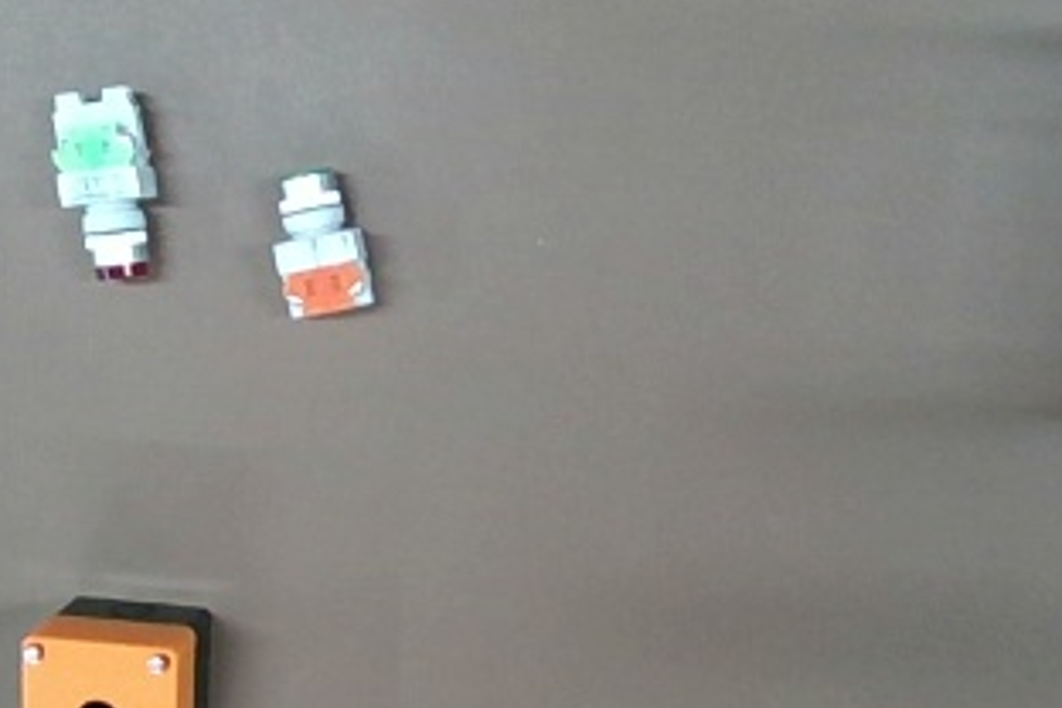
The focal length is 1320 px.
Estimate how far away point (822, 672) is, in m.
0.635
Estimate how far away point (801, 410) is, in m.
0.611
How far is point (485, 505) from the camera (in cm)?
62.8
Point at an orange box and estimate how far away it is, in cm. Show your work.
Position in the image: (117, 672)
Edge pixels: (27, 699), (207, 706)
Apparent span = sqrt((207 - 27)^2 + (706 - 699)^2) = 180 px
Real span: about 8.2 cm
Depth = focal length * real span / apparent span = 1320 * 8.2 / 180 = 60.1 cm
